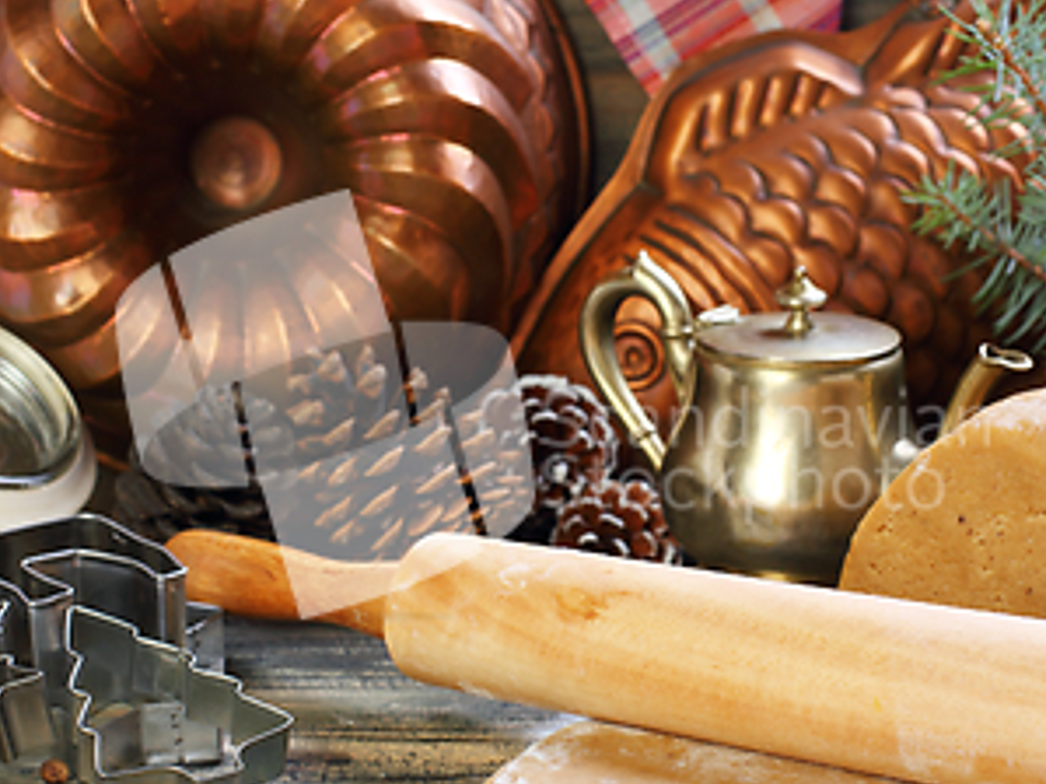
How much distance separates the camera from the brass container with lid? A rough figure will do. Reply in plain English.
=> Depth: 66 cm.
